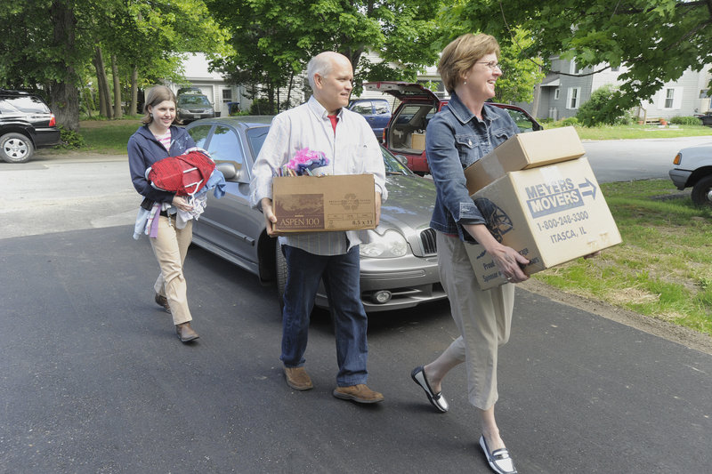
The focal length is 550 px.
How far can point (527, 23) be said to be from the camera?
27.5 ft

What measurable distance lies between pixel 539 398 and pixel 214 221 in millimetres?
3536

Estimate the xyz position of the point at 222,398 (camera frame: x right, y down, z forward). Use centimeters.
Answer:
(-80, 97, 328)

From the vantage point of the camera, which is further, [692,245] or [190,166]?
[692,245]

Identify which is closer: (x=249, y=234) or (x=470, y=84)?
(x=470, y=84)

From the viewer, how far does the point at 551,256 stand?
7.40ft

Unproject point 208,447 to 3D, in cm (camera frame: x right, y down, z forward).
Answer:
(-75, 107, 279)

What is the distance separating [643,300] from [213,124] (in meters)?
4.58

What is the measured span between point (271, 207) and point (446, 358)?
1.25 m

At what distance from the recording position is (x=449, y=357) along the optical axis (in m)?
2.97

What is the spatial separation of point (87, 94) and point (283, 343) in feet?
140

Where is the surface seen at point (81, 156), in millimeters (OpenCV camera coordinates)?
(-8569, -2528, 17172)

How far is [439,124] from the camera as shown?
2.48 metres

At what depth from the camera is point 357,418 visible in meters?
3.10

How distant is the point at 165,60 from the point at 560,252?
27015mm

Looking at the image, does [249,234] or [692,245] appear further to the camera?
[692,245]

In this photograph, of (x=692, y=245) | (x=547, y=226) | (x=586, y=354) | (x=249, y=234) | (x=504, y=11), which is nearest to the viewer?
(x=547, y=226)

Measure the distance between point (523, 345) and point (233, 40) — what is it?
18.7 metres

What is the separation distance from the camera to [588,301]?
5012 mm

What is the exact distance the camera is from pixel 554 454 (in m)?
2.76

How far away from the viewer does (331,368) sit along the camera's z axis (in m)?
3.71

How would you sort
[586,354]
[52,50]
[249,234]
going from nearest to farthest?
[586,354] → [249,234] → [52,50]

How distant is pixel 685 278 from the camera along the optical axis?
5395mm
